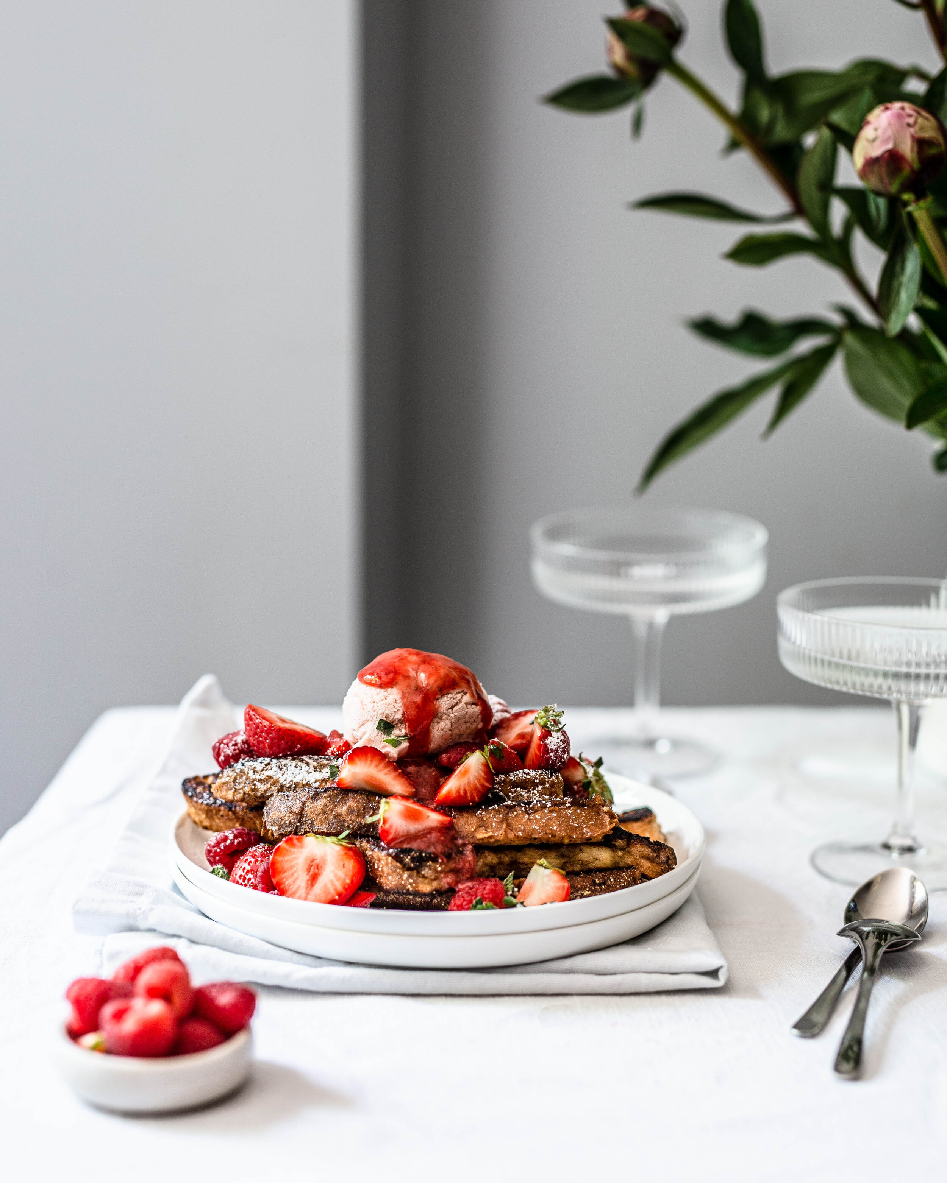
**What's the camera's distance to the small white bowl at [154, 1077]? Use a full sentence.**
Measured from the camera, the small white bowl at [154, 1077] is 569 mm away.

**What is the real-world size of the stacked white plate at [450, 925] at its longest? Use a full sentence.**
The longest side of the stacked white plate at [450, 925] is approximately 190 mm.

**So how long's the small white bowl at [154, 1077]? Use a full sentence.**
The estimate for the length of the small white bowl at [154, 1077] is 61 mm.

